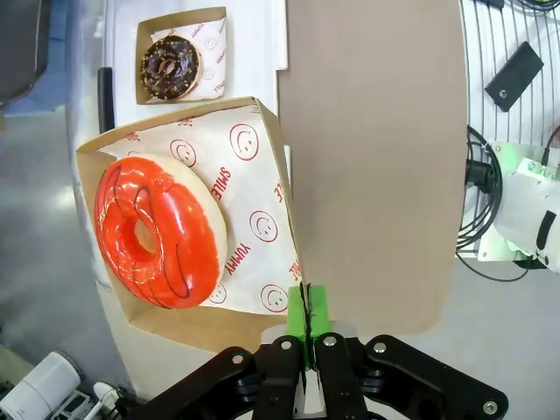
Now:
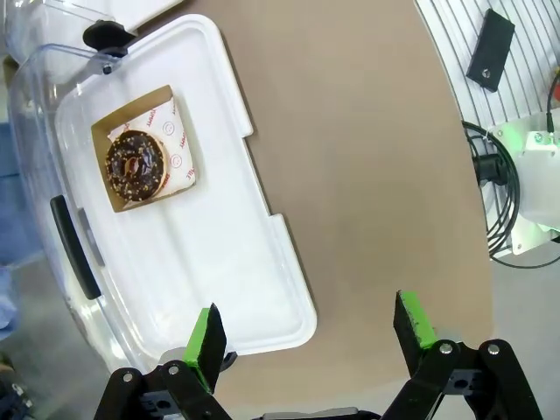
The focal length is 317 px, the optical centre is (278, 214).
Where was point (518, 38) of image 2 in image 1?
[542, 77]
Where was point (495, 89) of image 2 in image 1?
[506, 110]
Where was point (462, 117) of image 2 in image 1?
[469, 122]
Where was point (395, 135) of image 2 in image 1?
[407, 111]
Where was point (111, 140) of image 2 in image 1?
[153, 40]
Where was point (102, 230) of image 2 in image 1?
[117, 119]
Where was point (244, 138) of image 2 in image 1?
[277, 71]
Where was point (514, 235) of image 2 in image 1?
[483, 242]
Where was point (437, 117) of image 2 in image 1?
[446, 110]
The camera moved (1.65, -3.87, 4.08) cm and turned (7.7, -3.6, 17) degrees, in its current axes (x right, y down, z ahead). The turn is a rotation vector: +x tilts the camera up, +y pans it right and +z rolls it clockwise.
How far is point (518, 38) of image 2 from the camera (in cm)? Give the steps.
In image 1: (542, 77)
Lens distortion: too large to triangulate
Depth ≈ 39.0 cm
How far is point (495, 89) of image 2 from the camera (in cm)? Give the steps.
In image 1: (506, 110)
Lens distortion: too large to triangulate
Depth ≈ 41.2 cm
